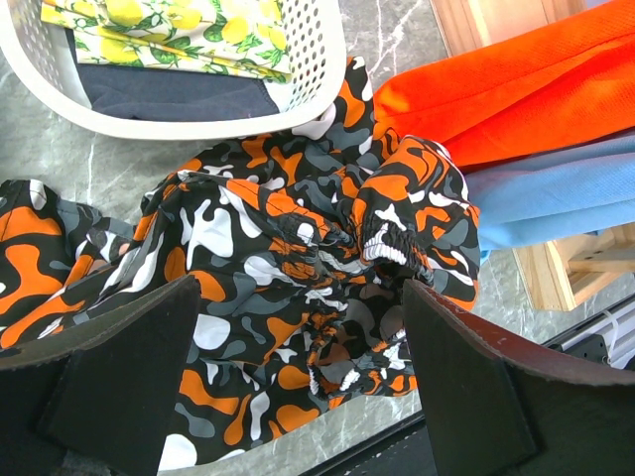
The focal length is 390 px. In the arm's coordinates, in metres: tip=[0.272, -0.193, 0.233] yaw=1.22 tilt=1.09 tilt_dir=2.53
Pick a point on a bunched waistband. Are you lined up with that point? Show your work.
Bunched waistband: at (393, 243)
Going straight down, the gripper lands at: (231, 290)
Gap right in the picture ≈ 0.074 m
Gap up in the picture ≈ 0.027 m
Picture right, in the arm's axes = (cos(yaw), sin(yaw)) = (cos(1.22), sin(1.22)) = (0.344, 0.939)
Picture up, in the arm's axes = (-sin(yaw), cos(yaw)) = (-0.939, 0.344)
Move = gap right · picture right + gap up · picture up = 0.074 · (0.344, 0.939) + 0.027 · (-0.939, 0.344) = (0.000, 0.079) m
Target = tip + move = (0.272, -0.193) + (0.000, 0.079) = (0.272, -0.114) m
Distance to move = √(0.000² + 0.079²) = 0.079 m
Lined up (within 0.02 m)? 0.079 ≥ 0.02, so no
